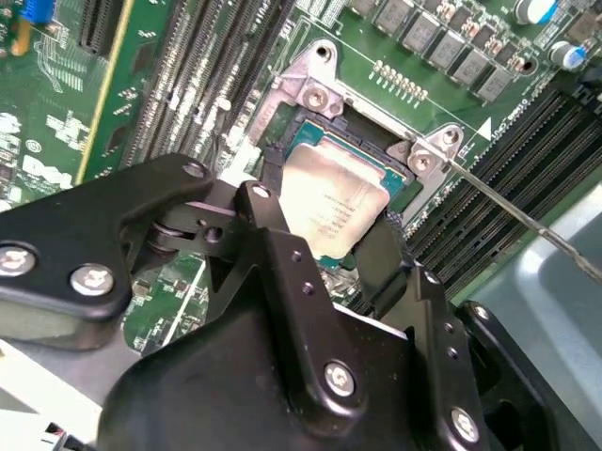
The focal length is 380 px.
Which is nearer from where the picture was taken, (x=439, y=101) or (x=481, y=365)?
(x=481, y=365)

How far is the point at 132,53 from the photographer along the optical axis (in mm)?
106

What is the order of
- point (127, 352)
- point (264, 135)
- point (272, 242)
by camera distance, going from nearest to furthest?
point (127, 352) < point (272, 242) < point (264, 135)

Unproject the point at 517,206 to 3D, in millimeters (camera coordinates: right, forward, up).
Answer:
(89, 151, 7)

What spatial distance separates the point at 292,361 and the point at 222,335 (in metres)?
0.013

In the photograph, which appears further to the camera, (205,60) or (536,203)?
(536,203)

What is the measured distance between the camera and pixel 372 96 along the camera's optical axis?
0.132 meters

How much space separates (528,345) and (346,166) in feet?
0.328

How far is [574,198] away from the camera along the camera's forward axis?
150mm

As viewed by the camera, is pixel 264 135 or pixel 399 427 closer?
pixel 399 427

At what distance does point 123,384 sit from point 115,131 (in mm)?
95

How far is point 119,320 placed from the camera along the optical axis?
0.063m

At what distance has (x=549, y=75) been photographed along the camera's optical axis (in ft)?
0.413

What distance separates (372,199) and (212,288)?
0.072 meters

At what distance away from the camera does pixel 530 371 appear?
95 millimetres

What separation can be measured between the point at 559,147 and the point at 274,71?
0.356 feet

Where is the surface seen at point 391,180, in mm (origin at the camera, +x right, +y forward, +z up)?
(36, 144, 17)

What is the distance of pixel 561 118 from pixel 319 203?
92mm

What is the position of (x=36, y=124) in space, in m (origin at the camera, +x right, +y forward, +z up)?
(-0.102, 0.143, 0.039)

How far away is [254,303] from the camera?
0.251 ft

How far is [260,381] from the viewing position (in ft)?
0.202

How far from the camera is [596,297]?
0.132m

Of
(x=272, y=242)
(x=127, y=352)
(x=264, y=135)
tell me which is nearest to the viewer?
(x=127, y=352)
